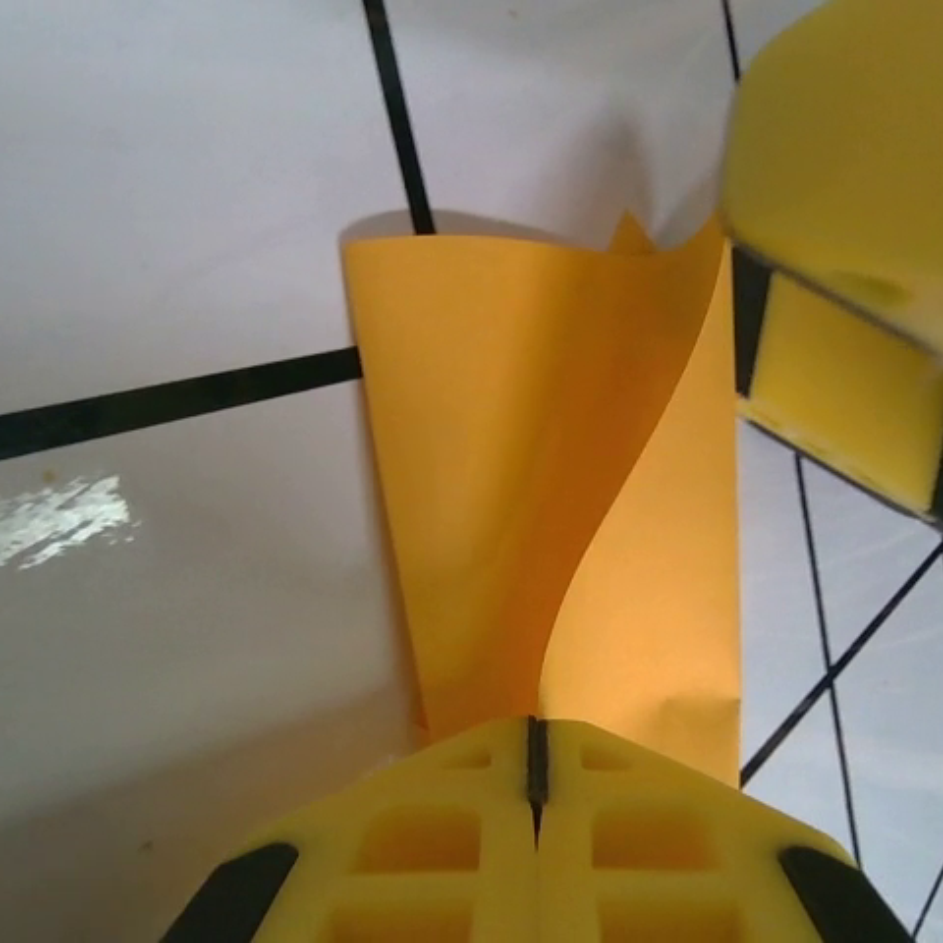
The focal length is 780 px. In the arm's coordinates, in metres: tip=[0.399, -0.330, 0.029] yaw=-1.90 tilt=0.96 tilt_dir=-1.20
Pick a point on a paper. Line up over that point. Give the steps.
Paper: at (551, 388)
Going straight down, the gripper lands at: (461, 740)
Offset right in the image ~ 0.013 m
Offset up in the image ~ 0.049 m
Image right, in the arm's axes = (cos(yaw), sin(yaw)) = (cos(-1.90), sin(-1.90)) = (-0.323, -0.946)
Image up, in the arm's axes = (-sin(yaw), cos(yaw)) = (0.946, -0.323)
Move = offset right * image right + offset up * image up = 0.013 * (-0.323, -0.946) + 0.049 * (0.946, -0.323) = (0.042, -0.028) m
Target = tip + move = (0.399, -0.330) + (0.042, -0.028) = (0.441, -0.358) m
Length of the move = sqrt(0.042**2 + (-0.028)**2) = 0.050 m
Lined up to begin with (within 0.02 m)? 0.050 >= 0.02, so no
